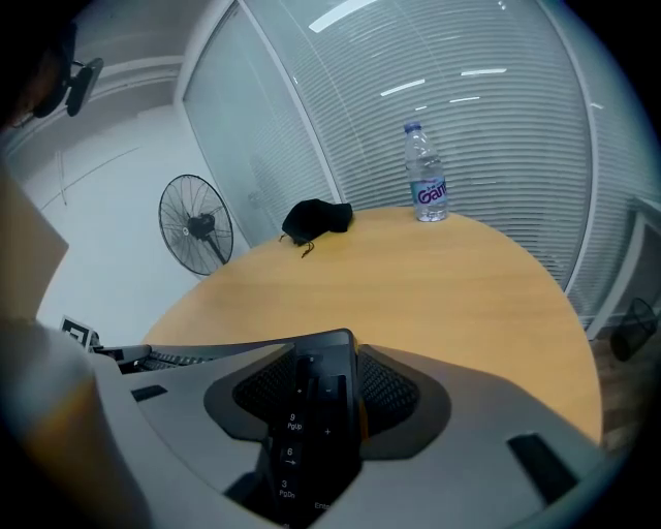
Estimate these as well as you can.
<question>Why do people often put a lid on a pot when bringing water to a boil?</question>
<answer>The lid traps heat and steam, so the water boils sooner.</answer>
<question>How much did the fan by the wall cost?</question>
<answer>Can't tell from the photo</answer>
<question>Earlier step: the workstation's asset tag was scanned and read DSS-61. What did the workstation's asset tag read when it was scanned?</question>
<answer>DSS-61</answer>
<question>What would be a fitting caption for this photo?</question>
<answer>Robot gripper at a round office table</answer>
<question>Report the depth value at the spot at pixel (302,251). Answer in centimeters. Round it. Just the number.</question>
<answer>38</answer>
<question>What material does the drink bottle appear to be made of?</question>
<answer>Clear plastic</answer>
